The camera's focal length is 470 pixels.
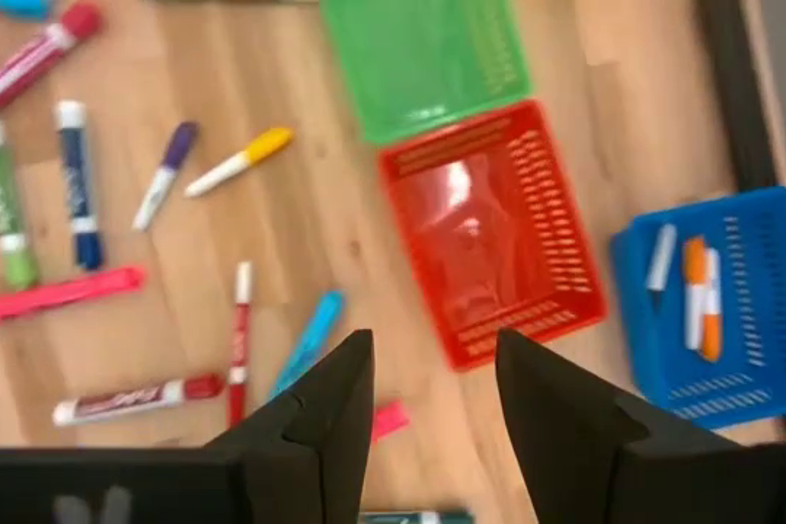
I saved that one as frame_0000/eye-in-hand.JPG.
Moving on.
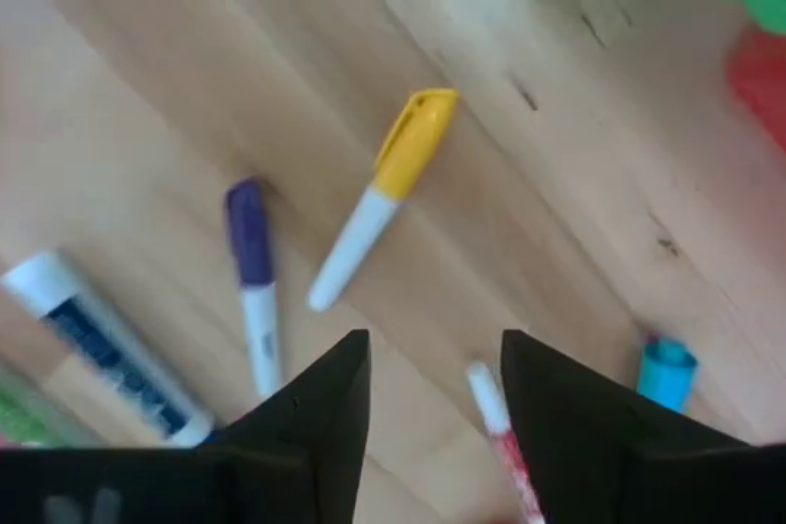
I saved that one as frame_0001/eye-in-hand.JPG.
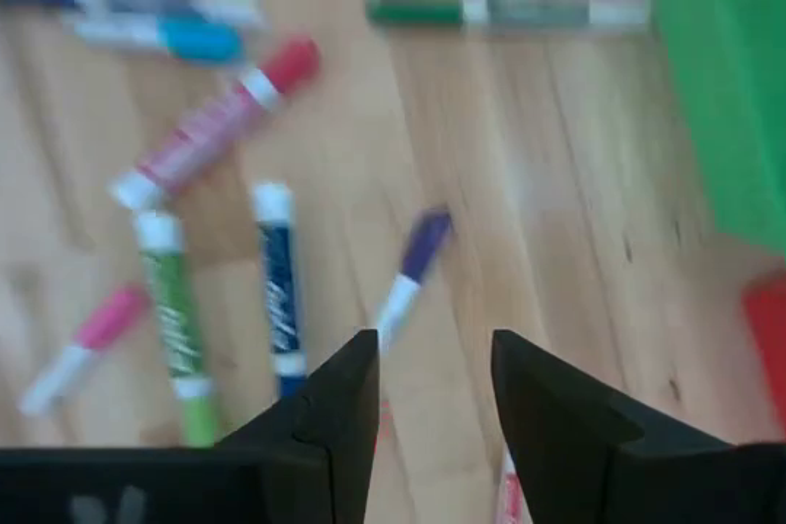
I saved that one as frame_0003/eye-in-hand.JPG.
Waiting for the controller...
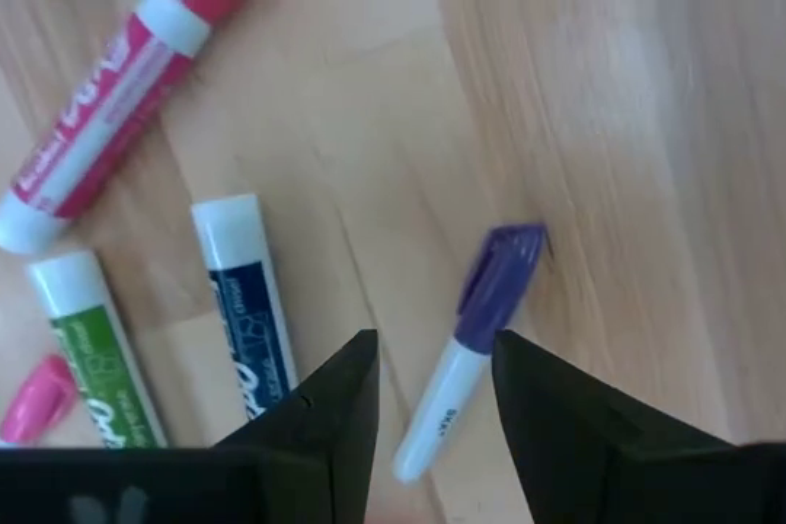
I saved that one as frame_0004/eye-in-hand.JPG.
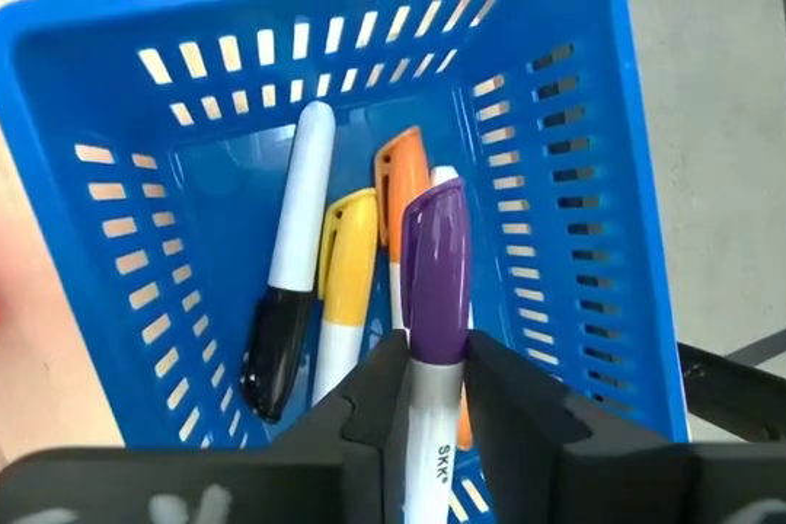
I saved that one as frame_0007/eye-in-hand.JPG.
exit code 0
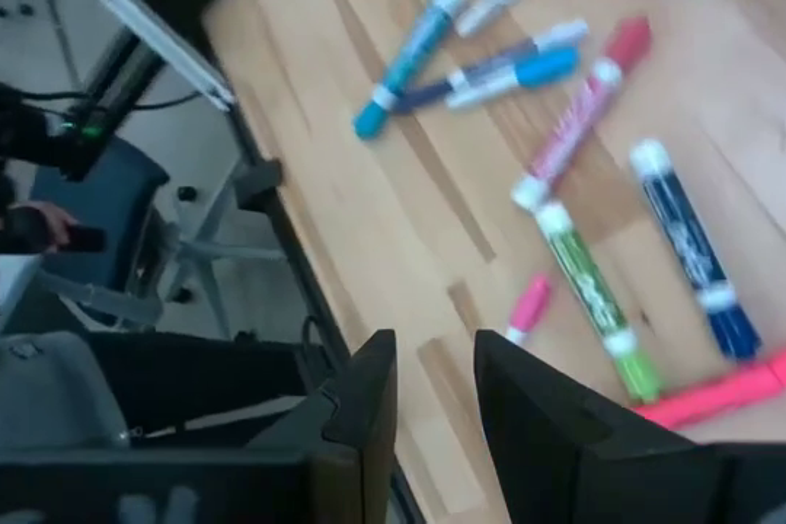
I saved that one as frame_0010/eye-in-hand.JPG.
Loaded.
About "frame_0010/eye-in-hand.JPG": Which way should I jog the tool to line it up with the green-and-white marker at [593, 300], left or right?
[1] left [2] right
2
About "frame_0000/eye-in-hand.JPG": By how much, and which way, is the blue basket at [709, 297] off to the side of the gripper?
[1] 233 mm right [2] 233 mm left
1
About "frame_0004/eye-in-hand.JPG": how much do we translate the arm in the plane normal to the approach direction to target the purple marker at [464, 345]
10 mm right, 10 mm down
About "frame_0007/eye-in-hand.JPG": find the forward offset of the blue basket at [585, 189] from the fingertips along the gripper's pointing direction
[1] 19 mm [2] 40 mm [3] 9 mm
1
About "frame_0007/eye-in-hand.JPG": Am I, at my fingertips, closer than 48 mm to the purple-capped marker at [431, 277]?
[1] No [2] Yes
2
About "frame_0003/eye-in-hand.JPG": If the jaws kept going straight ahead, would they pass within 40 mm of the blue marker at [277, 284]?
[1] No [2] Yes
1
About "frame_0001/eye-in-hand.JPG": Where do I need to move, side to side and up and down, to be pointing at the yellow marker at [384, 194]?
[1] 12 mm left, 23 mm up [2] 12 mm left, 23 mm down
1
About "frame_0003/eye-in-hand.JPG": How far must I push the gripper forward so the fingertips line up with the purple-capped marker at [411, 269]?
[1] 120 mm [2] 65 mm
1
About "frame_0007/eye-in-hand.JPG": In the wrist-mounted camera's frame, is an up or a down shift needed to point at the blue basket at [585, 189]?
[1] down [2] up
2
